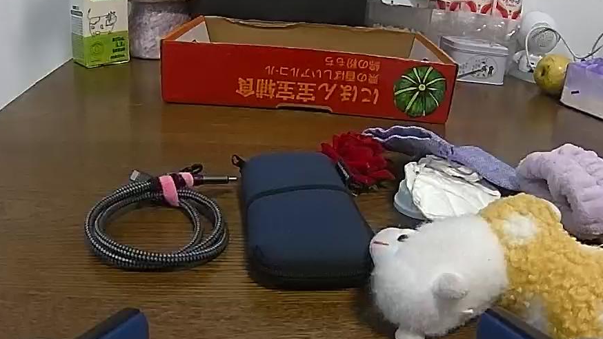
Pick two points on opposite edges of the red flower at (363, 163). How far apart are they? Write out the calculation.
Real size ~ 5.2 cm
Edges: (338, 133), (381, 184)
Size in the image = sqrt((381 - 338)**2 + (184 - 133)**2) = 67 px
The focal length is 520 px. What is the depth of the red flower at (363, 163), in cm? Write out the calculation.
Distance from the camera = focal length * real size / size in the image = 520 * 5.2 / 67 = 40.4 cm
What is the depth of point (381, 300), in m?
0.237
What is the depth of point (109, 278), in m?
0.269
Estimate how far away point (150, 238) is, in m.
0.310
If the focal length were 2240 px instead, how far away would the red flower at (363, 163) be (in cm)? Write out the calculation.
Distance from the camera = focal length * real size / size in the image = 2240 * 5.2 / 67 = 173.9 cm
